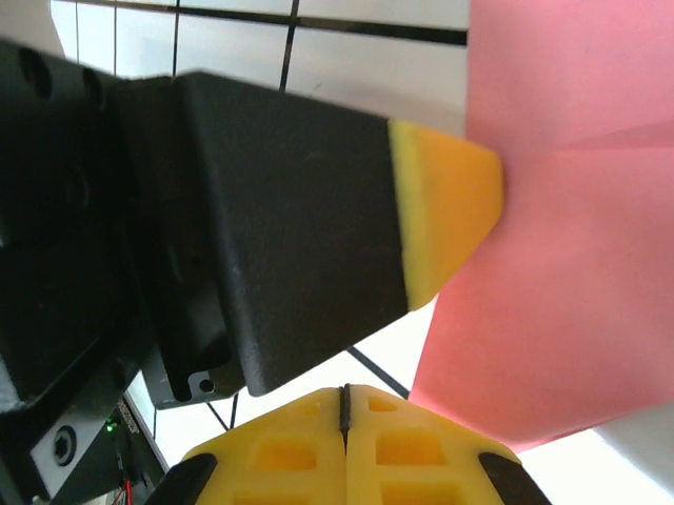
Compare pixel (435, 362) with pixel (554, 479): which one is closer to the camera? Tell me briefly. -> Pixel (554, 479), by the look of it.
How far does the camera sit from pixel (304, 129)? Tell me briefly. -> About 2.6 inches from the camera.
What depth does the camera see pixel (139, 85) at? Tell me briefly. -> 2.6 inches, roughly.
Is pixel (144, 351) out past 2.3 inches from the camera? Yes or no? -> yes
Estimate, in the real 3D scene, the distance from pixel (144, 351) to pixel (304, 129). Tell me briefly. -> 2.0 inches or so.
